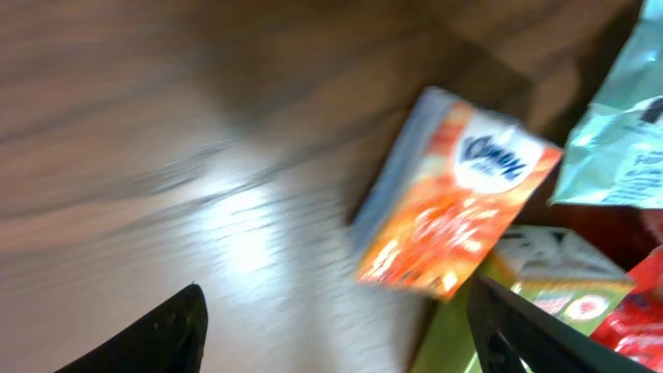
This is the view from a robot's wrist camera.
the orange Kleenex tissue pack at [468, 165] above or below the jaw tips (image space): above
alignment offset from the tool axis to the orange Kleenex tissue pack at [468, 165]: right by 4.8 cm, then up by 2.9 cm
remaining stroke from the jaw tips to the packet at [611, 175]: 5.0 cm
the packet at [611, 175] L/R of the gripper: right
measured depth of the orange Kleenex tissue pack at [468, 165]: 11.6 cm
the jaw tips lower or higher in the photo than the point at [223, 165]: lower
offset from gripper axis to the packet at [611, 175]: right by 11.1 cm, then up by 2.0 cm
